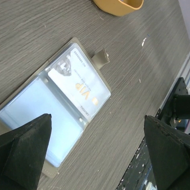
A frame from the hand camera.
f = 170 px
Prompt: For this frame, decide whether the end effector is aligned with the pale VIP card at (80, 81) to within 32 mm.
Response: nope

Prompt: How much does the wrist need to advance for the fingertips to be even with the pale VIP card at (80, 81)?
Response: Moving straight along its axis, the tool tip reaches the level of the pale VIP card at (80, 81) after 81 mm.

